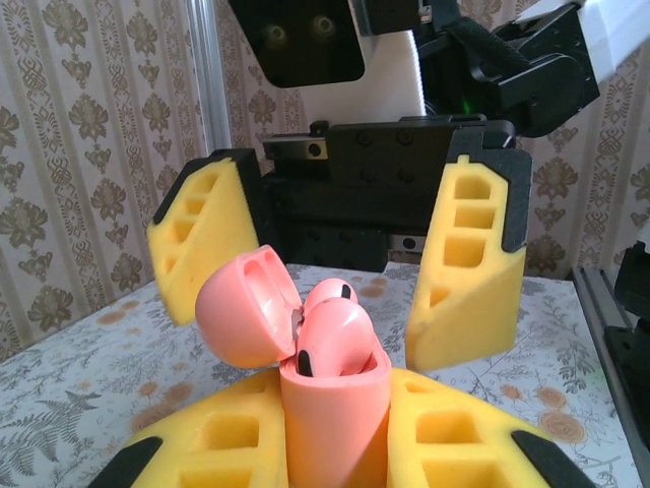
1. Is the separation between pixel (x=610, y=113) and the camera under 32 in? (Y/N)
Y.
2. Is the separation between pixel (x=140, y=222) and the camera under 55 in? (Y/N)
Y.
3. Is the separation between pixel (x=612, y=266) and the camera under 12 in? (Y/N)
N.
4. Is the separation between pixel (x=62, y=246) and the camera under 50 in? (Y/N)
Y.
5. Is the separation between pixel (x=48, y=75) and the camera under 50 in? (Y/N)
Y.
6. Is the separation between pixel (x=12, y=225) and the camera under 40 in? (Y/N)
Y.
